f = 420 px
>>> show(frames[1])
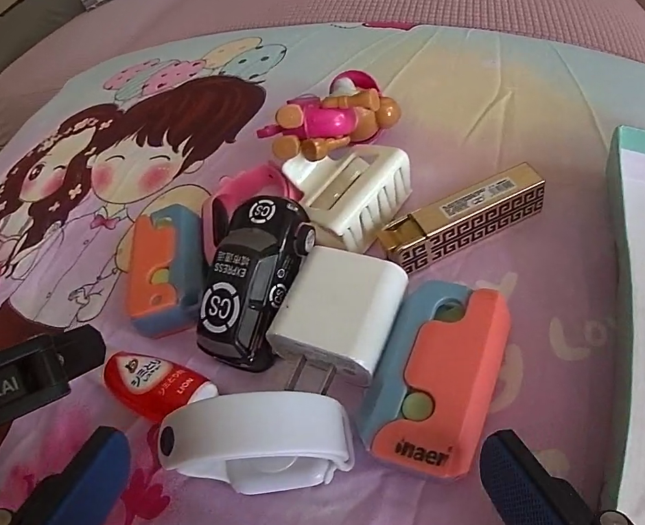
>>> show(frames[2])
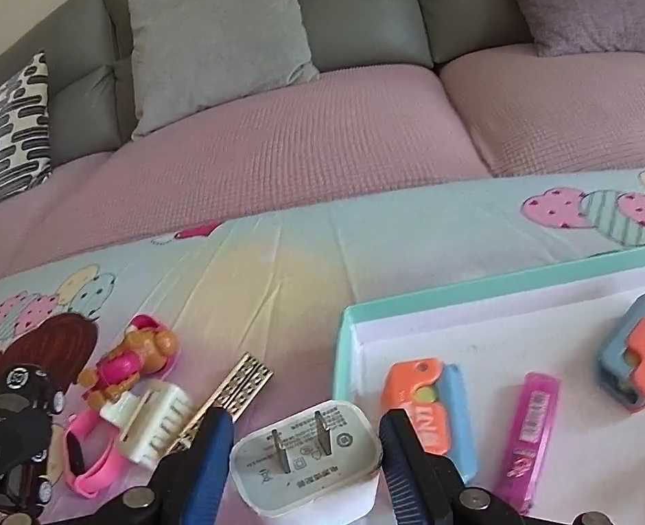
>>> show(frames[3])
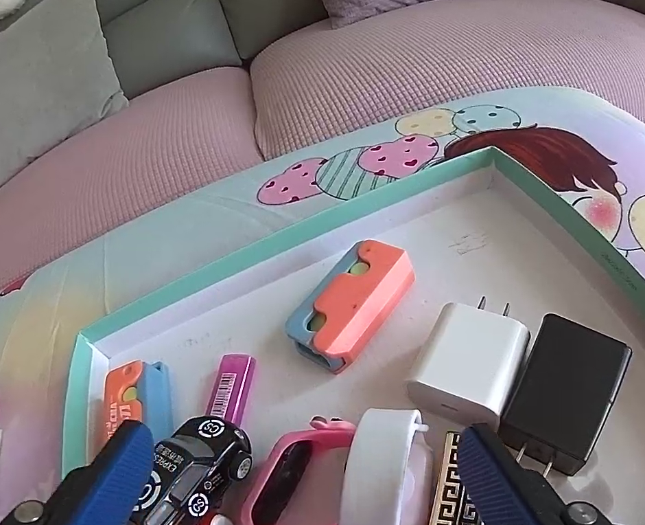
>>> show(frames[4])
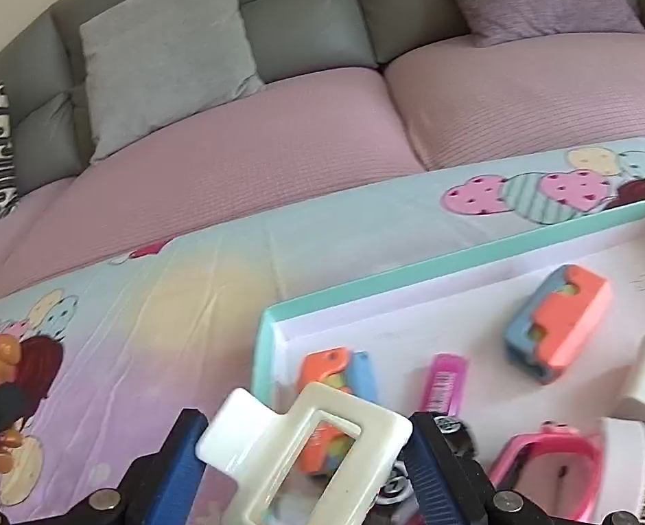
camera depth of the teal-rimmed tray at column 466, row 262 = 0.246m
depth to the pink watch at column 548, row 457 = 0.159m
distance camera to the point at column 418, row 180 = 0.373m
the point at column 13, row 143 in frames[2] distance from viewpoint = 0.879m
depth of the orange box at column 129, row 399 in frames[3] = 0.201m
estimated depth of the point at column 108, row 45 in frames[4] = 0.781m
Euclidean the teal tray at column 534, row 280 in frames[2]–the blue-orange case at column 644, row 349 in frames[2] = 0.075m
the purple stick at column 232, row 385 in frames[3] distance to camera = 0.200m
